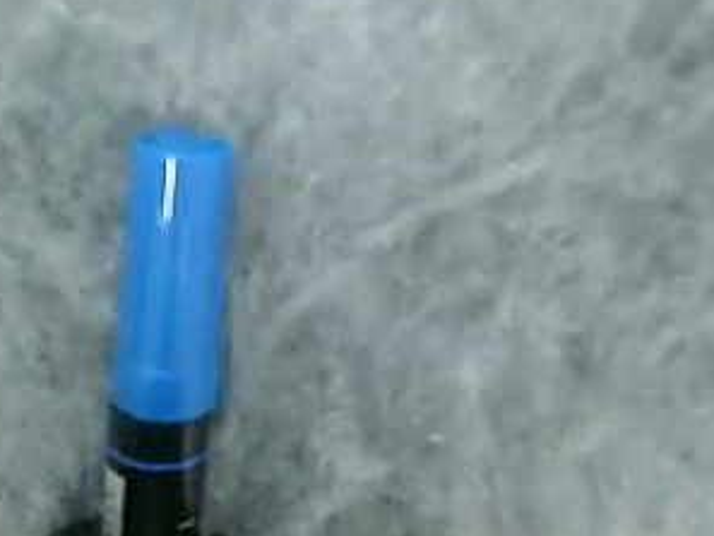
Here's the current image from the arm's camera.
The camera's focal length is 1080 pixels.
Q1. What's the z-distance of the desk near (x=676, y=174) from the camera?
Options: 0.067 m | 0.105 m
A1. 0.105 m

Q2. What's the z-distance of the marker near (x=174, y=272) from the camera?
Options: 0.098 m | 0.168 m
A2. 0.098 m

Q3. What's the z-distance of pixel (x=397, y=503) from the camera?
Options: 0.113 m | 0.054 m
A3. 0.113 m

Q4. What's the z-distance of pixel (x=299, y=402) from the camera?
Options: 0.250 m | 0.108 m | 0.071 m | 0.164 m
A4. 0.108 m

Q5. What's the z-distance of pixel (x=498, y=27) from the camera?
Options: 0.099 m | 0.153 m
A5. 0.099 m

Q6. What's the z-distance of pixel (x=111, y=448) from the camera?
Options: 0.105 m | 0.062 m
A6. 0.105 m

